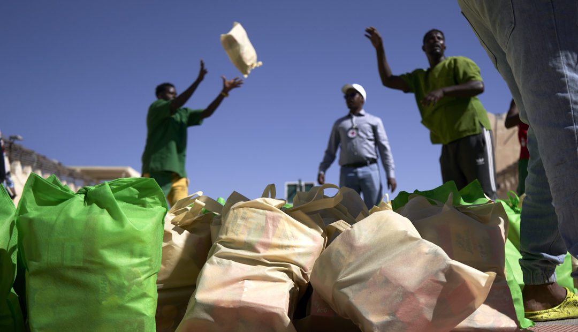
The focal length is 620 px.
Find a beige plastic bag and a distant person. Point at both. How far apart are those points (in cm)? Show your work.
Beige plastic bag: pixel (340, 204), depth ≈ 225.6 cm
Distant person: pixel (448, 110), depth ≈ 340.6 cm
Difference in the image plane ≈ 81.7 cm
Depth difference = 340.6 - 225.6 = 115.0 cm
Total distance = √(difference in the image plane² + depth difference²) = √(81.7² + 115.0²) = 141.1 cm
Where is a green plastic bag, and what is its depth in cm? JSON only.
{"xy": [445, 193], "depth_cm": 220.1}
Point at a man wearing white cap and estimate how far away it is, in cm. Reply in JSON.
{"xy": [359, 149], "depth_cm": 461.4}
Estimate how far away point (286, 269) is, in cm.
192.1
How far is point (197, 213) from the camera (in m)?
2.248
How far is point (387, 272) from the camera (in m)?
1.759
